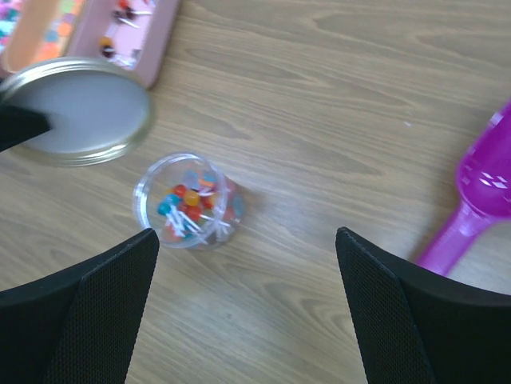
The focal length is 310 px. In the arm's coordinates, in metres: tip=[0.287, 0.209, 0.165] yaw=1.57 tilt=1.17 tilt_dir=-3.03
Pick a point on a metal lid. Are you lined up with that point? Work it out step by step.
Metal lid: at (98, 108)
Going straight down, the gripper lands at: (293, 259)
Offset right in the picture ~ -0.087 m
Offset up in the picture ~ 0.077 m
Picture right, in the arm's axes = (cos(yaw), sin(yaw)) = (cos(1.57), sin(1.57)) = (0.001, 1.000)
Picture up, in the arm's axes = (-sin(yaw), cos(yaw)) = (-1.000, 0.001)
Move = offset right * picture right + offset up * picture up = -0.087 * (0.001, 1.000) + 0.077 * (-1.000, 0.001) = (-0.077, -0.087) m
Target = tip + move = (0.287, 0.209) + (-0.077, -0.087) = (0.210, 0.122) m
Length of the move = sqrt((-0.077)**2 + (-0.087)**2) = 0.116 m
Lined up (within 0.02 m)? 0.116 >= 0.02, so no
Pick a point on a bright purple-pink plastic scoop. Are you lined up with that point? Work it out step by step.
Bright purple-pink plastic scoop: at (483, 175)
Going straight down, the gripper lands at: (293, 259)
Offset right in the picture ~ 0.159 m
Offset up in the picture ~ 0.059 m
Picture right, in the arm's axes = (cos(yaw), sin(yaw)) = (cos(1.57), sin(1.57)) = (0.001, 1.000)
Picture up, in the arm's axes = (-sin(yaw), cos(yaw)) = (-1.000, 0.001)
Move = offset right * picture right + offset up * picture up = 0.159 * (0.001, 1.000) + 0.059 * (-1.000, 0.001) = (-0.059, 0.159) m
Target = tip + move = (0.287, 0.209) + (-0.059, 0.159) = (0.228, 0.368) m
Length of the move = sqrt((-0.059)**2 + 0.159**2) = 0.170 m
Lined up (within 0.02 m)? 0.170 >= 0.02, so no
